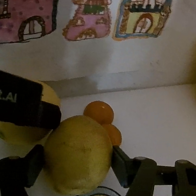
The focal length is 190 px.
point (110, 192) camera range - 6.2 inches
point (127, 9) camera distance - 7.3 inches
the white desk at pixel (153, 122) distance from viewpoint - 9.7 inches
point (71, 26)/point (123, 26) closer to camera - Point (71, 26)
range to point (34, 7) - 5.7 inches
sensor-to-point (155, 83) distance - 12.3 inches
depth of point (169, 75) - 12.4 inches
